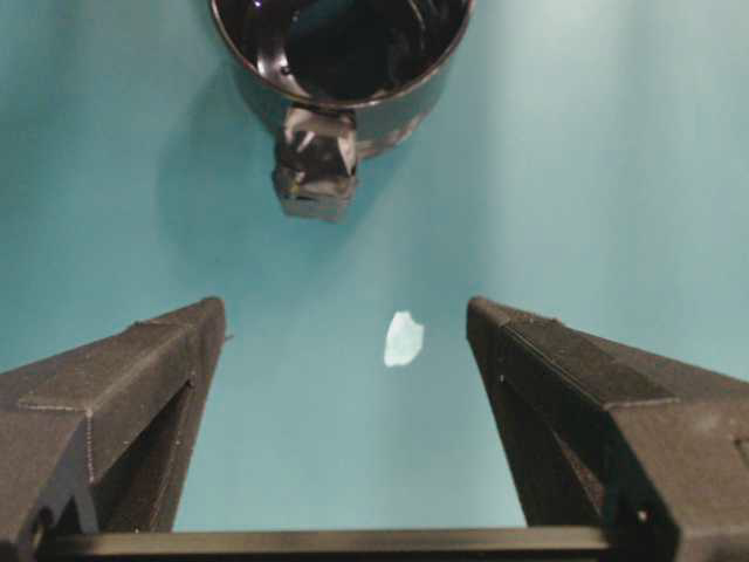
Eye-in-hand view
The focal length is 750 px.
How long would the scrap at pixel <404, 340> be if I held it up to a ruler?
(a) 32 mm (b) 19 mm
b

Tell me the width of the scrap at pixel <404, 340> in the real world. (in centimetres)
1.3 cm.

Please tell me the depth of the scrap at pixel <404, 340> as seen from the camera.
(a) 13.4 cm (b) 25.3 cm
b

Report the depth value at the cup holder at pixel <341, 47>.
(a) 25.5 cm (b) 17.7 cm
a

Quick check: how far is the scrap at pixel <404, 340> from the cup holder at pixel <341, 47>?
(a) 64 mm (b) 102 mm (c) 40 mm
b

